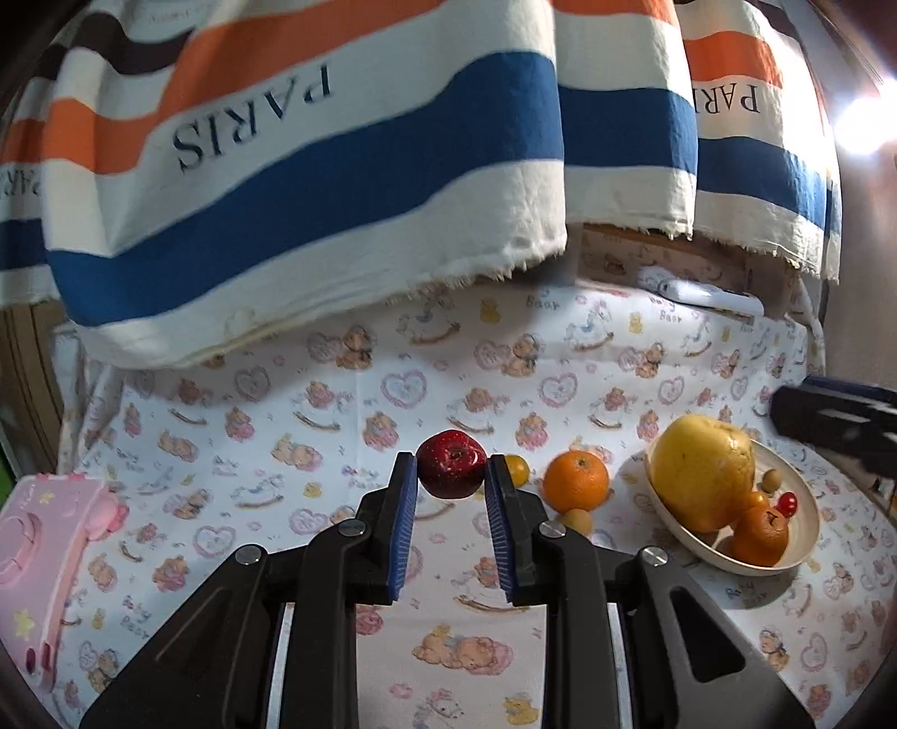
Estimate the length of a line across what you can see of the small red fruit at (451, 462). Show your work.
Real size ≈ 2.6 cm
Edges: (449, 430), (455, 498)
Size in the image = √((455 − 449)² + (498 − 430)²) = 68 px
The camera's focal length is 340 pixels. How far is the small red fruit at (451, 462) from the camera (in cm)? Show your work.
Distance = focal length × real size ÷ size in the image = 340 × 2.6 ÷ 68 = 13.0 cm
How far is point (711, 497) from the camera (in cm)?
16.3
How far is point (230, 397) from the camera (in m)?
0.259
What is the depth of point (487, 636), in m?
0.143
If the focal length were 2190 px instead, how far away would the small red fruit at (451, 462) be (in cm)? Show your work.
Distance = focal length × real size ÷ size in the image = 2190 × 2.6 ÷ 68 = 83.7 cm
